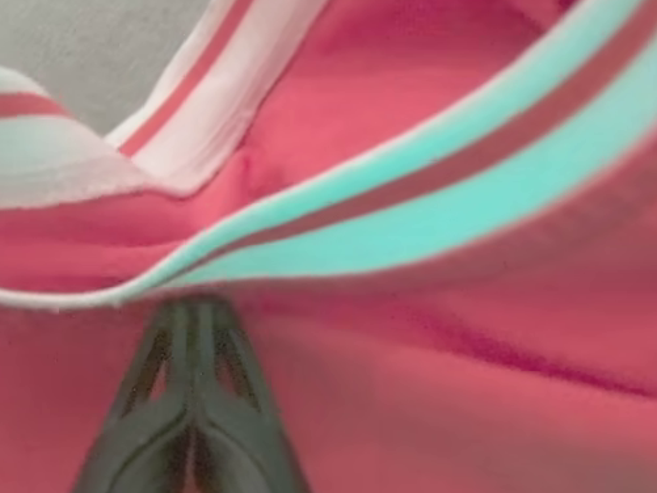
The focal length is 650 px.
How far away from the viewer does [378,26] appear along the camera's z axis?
13.8 cm

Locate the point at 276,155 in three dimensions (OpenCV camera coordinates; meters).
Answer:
(-0.011, -0.018, 0.131)

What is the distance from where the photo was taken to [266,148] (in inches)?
5.26

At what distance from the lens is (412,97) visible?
13.2cm

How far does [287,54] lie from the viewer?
141mm

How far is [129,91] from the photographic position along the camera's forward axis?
200 mm

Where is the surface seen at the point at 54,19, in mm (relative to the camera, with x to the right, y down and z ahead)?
(-109, -92, 246)

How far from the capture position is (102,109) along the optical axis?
0.655ft

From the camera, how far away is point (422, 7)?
136 mm

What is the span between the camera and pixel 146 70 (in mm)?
202

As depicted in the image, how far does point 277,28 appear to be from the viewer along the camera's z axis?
0.461 ft

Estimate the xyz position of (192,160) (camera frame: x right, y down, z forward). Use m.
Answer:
(-0.029, -0.019, 0.137)
